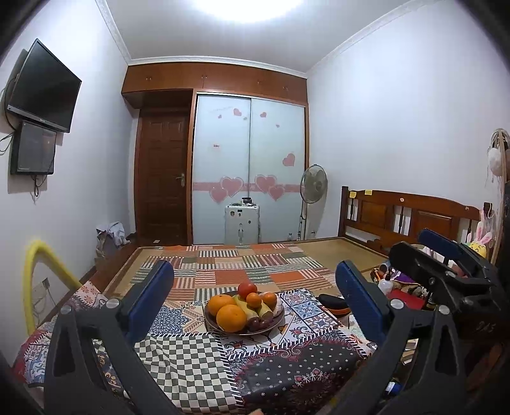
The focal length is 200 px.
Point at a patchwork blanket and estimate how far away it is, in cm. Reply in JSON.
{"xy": [249, 265], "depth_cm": 121.1}
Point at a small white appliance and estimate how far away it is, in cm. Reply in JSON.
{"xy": [242, 223], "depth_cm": 205.3}
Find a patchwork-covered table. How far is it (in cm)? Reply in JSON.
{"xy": [191, 357], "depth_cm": 28.3}
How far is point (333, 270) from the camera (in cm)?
112.6
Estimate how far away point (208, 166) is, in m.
2.285
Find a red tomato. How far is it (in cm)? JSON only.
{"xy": [248, 289], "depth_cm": 44.9}
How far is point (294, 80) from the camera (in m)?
2.383
